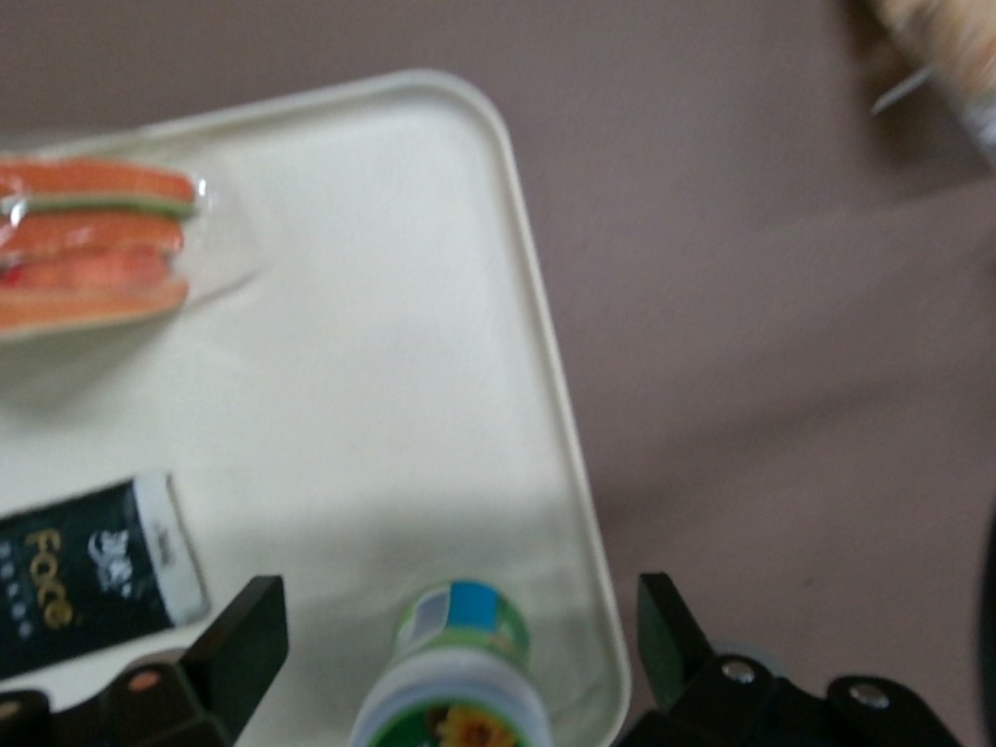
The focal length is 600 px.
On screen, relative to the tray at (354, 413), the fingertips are lower.
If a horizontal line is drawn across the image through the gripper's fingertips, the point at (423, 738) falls below it.
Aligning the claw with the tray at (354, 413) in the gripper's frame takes 5 cm to the left and 3 cm up.
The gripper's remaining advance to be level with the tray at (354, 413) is 8 cm.
